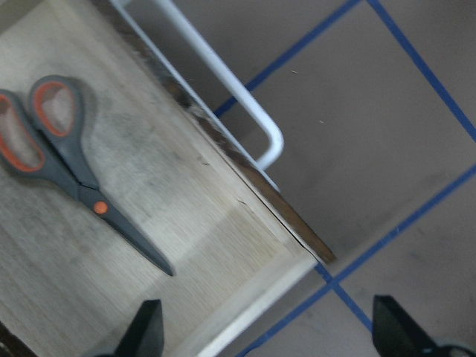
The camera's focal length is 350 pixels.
TCP advance needed to reach the handle located at x=25, y=152	4.4 inches
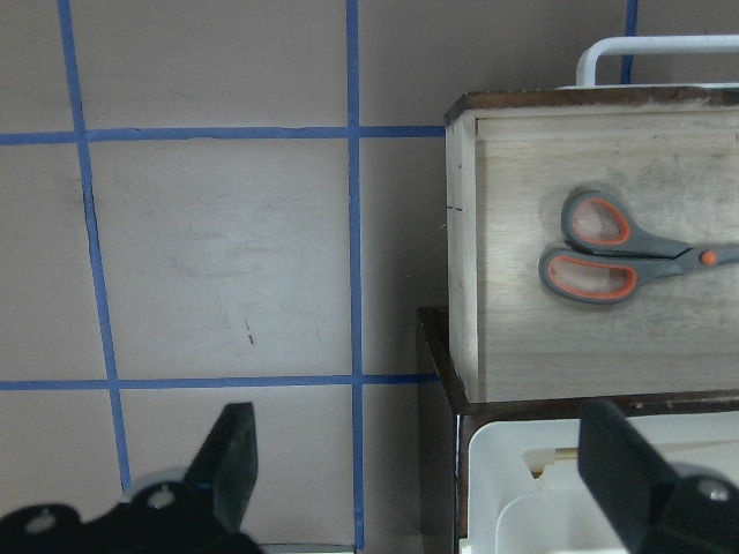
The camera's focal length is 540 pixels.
TCP advance needed to reach the handle located at x=714, y=43	8.5 inches
